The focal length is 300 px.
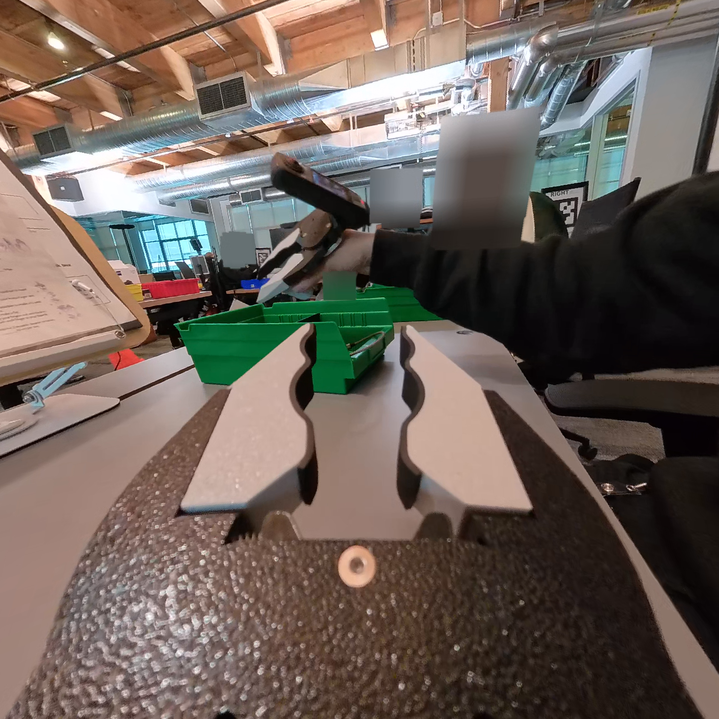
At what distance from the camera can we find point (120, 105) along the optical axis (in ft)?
13.74

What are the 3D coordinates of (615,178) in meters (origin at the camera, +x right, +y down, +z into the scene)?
(3.416, -2.425, 4.032)

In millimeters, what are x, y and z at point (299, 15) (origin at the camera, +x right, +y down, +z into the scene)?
(-648, -3711, 3255)

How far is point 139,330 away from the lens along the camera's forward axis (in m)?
0.46

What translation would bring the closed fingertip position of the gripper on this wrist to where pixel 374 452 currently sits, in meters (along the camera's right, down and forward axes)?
(0.014, 0.100, 0.127)

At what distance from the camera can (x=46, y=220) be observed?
416mm

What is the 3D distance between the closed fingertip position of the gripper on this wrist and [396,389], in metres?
0.27

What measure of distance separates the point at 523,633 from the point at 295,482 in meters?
0.05

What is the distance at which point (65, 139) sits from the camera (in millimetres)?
3959

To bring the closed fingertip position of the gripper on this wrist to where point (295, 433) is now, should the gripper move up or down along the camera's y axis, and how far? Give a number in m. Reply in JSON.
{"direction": "down", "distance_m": 0.034}

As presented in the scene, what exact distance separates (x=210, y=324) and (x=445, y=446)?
43.8 cm

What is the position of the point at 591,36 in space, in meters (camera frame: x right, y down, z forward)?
(1.912, -2.660, 2.482)

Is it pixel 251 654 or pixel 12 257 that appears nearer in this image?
pixel 251 654

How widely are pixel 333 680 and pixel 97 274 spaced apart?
1.902 ft

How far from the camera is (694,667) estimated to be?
4.81 inches

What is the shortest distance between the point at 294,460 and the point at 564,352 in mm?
374

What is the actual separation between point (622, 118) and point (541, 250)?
5.56 meters

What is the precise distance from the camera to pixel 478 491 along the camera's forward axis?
0.07 meters

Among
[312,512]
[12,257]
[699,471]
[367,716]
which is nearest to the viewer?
[367,716]

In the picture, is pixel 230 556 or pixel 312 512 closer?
pixel 230 556

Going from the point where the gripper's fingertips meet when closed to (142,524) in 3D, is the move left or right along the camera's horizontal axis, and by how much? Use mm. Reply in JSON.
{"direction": "left", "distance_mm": 43}

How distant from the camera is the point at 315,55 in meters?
3.55

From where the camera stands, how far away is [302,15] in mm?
3257

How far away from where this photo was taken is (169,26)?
3.21m

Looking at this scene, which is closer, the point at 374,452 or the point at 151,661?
the point at 151,661

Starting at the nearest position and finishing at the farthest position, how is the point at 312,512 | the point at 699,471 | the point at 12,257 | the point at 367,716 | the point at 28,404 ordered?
the point at 367,716, the point at 312,512, the point at 699,471, the point at 12,257, the point at 28,404

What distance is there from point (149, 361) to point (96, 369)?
12.012 feet
